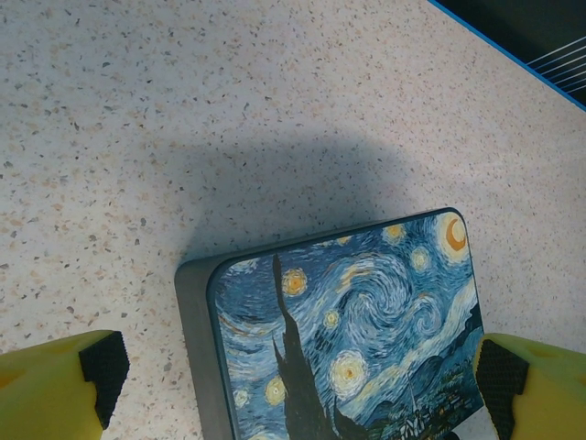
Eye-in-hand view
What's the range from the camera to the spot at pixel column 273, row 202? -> Roughly 9.7 inches from the viewpoint.
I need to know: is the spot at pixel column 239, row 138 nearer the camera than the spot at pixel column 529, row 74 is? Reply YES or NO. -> YES
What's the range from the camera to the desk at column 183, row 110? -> Roughly 8.7 inches from the viewpoint.
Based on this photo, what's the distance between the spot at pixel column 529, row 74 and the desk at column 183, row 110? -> Somewhere around 17.9 inches.
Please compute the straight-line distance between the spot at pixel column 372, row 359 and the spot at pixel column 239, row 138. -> Straight line: 6.2 inches.
